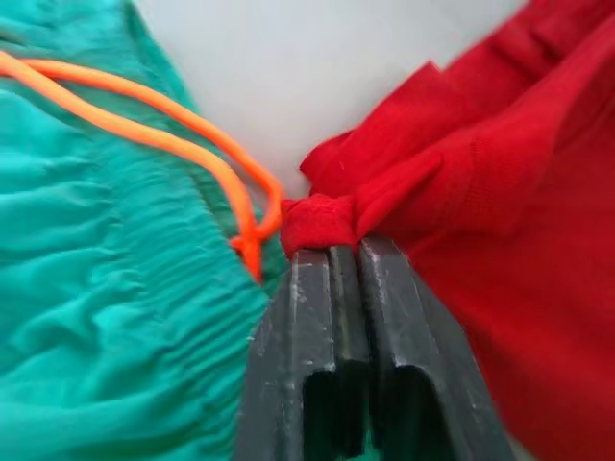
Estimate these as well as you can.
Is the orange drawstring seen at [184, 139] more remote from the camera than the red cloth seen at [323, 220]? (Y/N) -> Y
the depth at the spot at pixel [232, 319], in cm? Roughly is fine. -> 9 cm
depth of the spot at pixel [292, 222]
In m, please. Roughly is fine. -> 0.08 m
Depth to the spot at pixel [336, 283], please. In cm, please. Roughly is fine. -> 7 cm
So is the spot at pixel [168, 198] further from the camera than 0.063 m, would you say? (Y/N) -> Y
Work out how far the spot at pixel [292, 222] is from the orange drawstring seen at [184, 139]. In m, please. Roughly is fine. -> 0.06 m
